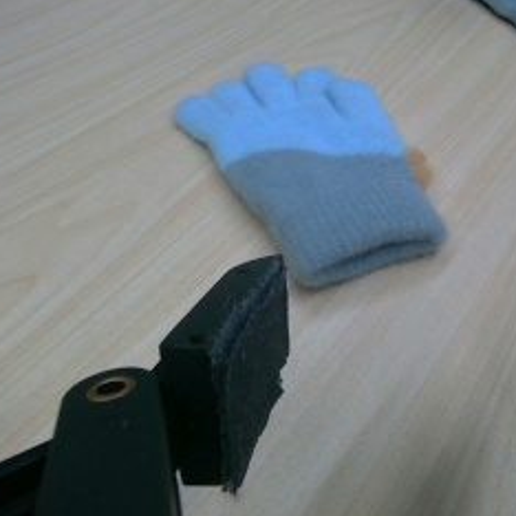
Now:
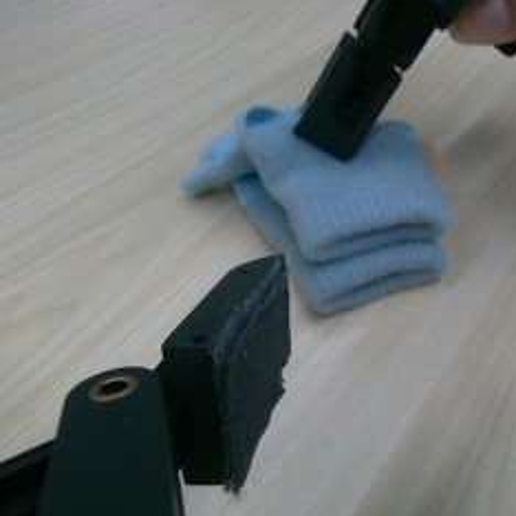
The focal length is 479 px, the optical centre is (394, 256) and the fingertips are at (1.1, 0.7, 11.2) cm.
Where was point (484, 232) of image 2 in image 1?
[483, 201]
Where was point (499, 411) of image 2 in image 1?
[503, 394]
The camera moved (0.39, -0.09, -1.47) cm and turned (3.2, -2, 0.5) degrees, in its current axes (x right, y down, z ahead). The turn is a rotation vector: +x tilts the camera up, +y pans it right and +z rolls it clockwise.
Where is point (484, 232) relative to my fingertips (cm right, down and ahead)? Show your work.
Match in image 1: (483, 201)
Lens distortion: small
With the camera's turn undone = (483, 201) rotated by (-3.2, 2, -0.5) degrees = (500, 227)
Parallax in x = 500 - 484 = 16 px
Pixels from centre = 500 - 394 = 106 px
Depth = (focal length · move right - pixels from centre · move ahead) / parallax = (479 · 0.39 - 106 · (-1.47)) / 16 = (186.81 - (-155.82)) / 16 = 342.63 / 16 = 21.4 cm
Right of the camera = (x - centre x) · depth / focal length = (484 - 394) · 21.4 / 479 = 4.0 cm
Down from the camera = (y - centre y) · depth / focal length = (232 - 256) · 21.4 / 479 = -1.1 cm
From the fingertips = (right, down, depth) - fingertips = (4.0, -1.1, 21.4) - (1.1, 0.7, 11.2) = (2.9, -1.8, 10.2) cm
Would closing now pinch that exact spot? no
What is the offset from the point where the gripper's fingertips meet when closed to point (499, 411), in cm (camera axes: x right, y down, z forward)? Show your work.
Match in image 1: (503, 394)
Lens distortion: small
With the camera's turn undone = (503, 394) rotated by (-3.2, 2, -0.5) degrees = (524, 424)
Parallax in x = 524 - 499 = 25 px
Pixels from centre = 524 - 394 = 130 px
Depth = (focal length · move right - pixels from centre · move ahead) / parallax = (479 · 0.39 - 130 · (-1.47)) / 25 = (186.81 - (-191.1)) / 25 = 377.91 / 25 = 15.1 cm
Right of the camera = (x - centre x) · depth / focal length = (499 - 394) · 15.1 / 479 = 3.3 cm
Down from the camera = (y - centre y) · depth / focal length = (411 - 256) · 15.1 / 479 = 4.9 cm
From the fingertips = (right, down, depth) - fingertips = (3.3, 4.9, 15.1) - (1.1, 0.7, 11.2) = (2.2, 4.2, 3.9) cm
Would closing now pinch that exact spot? no
